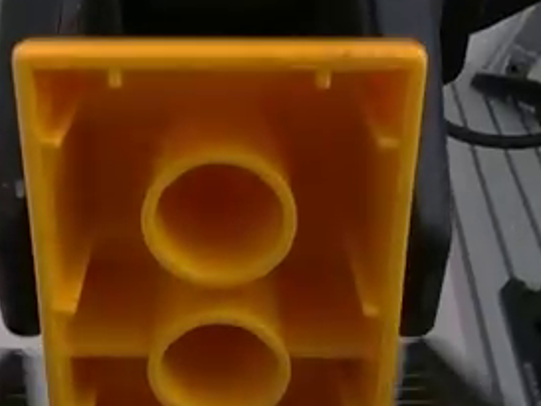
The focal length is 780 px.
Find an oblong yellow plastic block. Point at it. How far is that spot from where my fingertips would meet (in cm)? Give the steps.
Where the fingertips would meet: pixel (217, 385), depth ≈ 9.5 cm
Oblong yellow plastic block: pixel (220, 185), depth ≈ 7.7 cm
Ahead = object depth − fingertip depth = 7.7 − 9.5 = -1.8 cm
Right of the fingertips ≈ 0.0 cm
Down from the fingertips ≈ -2.6 cm
Straight-line distance = √(ahead² + right² + down²) = √((-1.8)² + 0.0² + (-2.6)²) = 3.2 cm
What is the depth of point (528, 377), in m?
0.466
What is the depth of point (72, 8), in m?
0.083
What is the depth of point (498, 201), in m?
0.648
